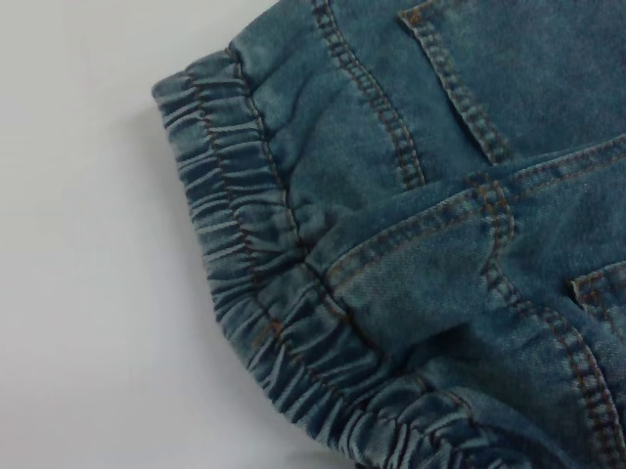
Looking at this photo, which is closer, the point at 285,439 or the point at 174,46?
the point at 285,439

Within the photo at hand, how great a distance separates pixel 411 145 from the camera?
0.947 ft

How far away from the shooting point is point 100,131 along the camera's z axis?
302 mm

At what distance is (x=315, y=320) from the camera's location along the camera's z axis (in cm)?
25.3

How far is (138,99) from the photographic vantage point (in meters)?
0.309

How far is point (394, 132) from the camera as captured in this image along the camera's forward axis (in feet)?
0.953

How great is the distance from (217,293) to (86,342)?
6.0 cm

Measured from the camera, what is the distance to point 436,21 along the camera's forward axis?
31.1cm

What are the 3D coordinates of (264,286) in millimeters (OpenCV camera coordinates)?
(-18, 22, 264)

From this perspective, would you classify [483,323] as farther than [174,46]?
No

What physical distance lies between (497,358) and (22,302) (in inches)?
8.15

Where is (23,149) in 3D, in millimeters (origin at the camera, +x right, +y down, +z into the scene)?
(-141, -45, 300)

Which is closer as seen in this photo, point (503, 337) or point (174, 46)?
point (503, 337)

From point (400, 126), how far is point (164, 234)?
0.410 feet

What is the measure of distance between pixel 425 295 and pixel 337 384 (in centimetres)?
5.2

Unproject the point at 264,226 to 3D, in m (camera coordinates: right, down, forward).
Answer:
(-0.019, -0.005, 0.273)

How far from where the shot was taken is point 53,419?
9.83 inches

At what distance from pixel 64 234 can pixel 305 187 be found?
0.116m

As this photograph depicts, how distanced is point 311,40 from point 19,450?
9.06 inches

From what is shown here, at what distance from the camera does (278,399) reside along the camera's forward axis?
0.244 meters

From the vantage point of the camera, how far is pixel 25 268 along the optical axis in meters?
0.276
